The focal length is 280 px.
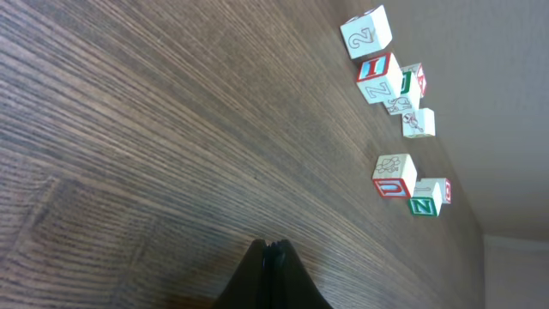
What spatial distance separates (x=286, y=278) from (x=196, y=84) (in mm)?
100

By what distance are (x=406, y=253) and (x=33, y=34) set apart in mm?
358

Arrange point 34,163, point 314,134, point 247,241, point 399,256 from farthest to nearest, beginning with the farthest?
point 399,256, point 314,134, point 247,241, point 34,163

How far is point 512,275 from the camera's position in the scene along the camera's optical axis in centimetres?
71.7

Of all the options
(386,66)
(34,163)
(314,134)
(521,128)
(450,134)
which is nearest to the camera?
(34,163)

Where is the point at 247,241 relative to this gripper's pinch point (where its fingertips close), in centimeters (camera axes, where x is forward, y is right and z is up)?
(5.3, -1.4, -1.2)

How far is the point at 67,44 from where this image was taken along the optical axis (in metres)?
0.096

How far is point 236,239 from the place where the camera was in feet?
0.471

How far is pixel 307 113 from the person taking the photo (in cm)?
19.6

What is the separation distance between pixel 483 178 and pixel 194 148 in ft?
1.978

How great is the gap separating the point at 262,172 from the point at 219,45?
2.87 inches

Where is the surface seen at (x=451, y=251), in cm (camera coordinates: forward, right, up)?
(48.3, 31.0, -16.8)

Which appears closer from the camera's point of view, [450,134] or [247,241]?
[247,241]

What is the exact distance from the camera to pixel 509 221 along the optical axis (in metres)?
0.662

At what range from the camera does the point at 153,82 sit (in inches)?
4.63

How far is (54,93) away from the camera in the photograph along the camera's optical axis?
9.3cm

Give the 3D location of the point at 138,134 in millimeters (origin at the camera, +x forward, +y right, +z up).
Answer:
(112, -55, 8)

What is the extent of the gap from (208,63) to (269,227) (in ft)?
0.312

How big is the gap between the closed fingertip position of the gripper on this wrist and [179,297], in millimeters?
54

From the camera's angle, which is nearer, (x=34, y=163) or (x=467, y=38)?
(x=34, y=163)

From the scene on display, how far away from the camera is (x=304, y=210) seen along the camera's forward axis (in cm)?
18.6

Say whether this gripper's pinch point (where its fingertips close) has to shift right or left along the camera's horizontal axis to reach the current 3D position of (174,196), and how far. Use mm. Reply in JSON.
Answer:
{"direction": "left", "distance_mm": 42}

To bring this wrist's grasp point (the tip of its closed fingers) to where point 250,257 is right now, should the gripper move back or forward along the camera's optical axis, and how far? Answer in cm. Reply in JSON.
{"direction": "back", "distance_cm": 1.7}

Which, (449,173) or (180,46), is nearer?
(180,46)

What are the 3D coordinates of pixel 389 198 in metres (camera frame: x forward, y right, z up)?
(0.294, 0.122, -0.046)

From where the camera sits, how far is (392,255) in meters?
0.289

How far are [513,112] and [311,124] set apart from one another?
350 mm
